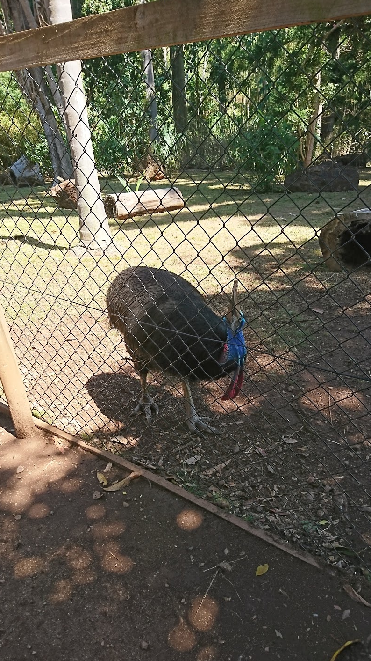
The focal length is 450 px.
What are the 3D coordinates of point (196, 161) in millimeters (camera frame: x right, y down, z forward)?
(381, -5623, 15039)

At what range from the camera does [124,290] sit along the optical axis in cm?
308

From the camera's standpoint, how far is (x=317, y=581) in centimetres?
185

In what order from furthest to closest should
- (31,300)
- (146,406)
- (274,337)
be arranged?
(31,300) → (274,337) → (146,406)

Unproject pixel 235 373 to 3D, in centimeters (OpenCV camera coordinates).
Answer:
(29, 25, 254)

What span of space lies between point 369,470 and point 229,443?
0.86 meters

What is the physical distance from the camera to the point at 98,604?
1789mm

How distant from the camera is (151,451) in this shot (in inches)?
109

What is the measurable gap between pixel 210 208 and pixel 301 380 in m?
2.01

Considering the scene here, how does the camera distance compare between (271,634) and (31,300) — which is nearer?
(271,634)

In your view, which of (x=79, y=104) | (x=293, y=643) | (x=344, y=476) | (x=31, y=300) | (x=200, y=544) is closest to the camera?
(x=293, y=643)

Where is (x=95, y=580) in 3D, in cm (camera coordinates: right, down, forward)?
(-38, 107, 188)

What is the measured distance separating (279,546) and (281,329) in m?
2.46

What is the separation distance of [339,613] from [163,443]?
1.39 m

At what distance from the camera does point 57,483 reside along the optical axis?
2391 mm

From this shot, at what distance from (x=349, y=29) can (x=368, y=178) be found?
3958mm

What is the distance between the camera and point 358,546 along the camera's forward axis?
6.68ft

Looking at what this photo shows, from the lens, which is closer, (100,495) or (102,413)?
(100,495)

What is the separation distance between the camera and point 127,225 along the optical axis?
8.66 m

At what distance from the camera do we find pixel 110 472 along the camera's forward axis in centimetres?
245

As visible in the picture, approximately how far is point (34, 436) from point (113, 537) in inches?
36.9

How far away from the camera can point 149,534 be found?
2.08 m

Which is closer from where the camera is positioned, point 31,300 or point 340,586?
point 340,586
